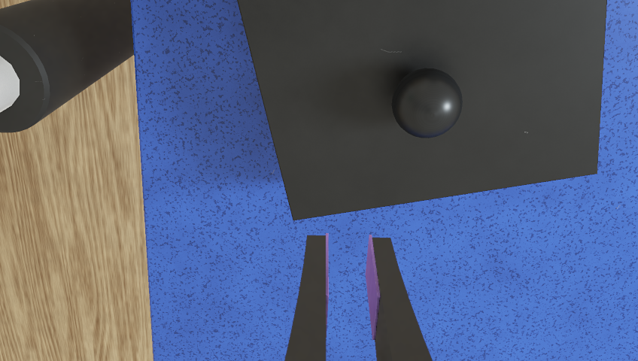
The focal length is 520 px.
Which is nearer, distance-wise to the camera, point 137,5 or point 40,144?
point 137,5

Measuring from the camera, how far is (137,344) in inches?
62.17

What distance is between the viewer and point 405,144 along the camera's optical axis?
360 mm

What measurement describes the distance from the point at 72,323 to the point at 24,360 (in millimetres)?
245

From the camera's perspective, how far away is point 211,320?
52.7 centimetres

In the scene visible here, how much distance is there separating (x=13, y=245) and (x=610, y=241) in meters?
1.46

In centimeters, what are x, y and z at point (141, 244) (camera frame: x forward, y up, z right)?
(140.8, -17.4, -48.6)

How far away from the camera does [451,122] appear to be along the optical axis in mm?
312

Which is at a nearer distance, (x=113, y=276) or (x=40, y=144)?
(x=40, y=144)

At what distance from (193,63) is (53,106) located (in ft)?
0.40

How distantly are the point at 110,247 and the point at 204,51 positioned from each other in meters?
1.16

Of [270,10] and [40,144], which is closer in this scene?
[270,10]

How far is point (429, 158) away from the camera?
36.4 centimetres

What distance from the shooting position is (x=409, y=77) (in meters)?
0.31

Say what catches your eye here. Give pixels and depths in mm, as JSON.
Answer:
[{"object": "ball", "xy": [426, 103], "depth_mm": 302}, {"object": "box", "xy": [360, 65], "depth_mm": 335}]

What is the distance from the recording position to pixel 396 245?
18.90 inches

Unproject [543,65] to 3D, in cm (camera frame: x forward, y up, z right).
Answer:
(33.2, 7.4, 14.5)

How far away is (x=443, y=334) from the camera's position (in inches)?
20.81
